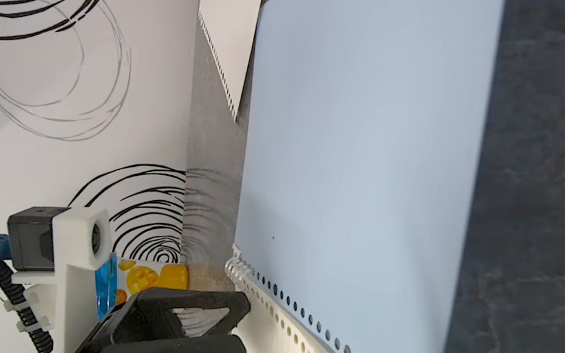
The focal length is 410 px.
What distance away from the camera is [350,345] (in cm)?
16.6

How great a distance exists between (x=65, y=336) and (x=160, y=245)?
1.495ft

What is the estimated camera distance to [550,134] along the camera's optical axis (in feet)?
0.33

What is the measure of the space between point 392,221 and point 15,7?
61.3cm

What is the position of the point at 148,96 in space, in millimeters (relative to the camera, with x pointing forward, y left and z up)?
(642, 198, 107)

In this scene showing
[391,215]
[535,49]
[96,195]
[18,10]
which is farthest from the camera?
[96,195]

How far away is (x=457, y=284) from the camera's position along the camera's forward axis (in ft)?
0.39

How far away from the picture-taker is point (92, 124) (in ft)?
2.05

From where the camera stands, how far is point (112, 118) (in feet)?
2.08

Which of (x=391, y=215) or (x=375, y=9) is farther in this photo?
(x=375, y=9)

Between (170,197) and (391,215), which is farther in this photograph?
(170,197)

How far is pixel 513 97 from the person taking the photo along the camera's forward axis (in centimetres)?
11.0

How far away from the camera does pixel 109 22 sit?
2.003 feet

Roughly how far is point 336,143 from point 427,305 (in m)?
0.08

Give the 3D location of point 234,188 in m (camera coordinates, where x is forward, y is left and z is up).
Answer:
(0.362, 0.042, -0.012)

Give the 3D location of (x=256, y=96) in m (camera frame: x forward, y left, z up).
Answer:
(0.314, 0.019, 0.053)

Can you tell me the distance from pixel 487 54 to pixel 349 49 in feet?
0.24

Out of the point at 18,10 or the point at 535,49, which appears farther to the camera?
the point at 18,10

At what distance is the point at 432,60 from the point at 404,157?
0.03m

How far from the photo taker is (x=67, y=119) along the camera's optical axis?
2.014 ft

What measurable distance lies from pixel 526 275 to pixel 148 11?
626 millimetres

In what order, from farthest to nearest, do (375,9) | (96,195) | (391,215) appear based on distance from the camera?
1. (96,195)
2. (375,9)
3. (391,215)

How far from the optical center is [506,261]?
10.6 cm
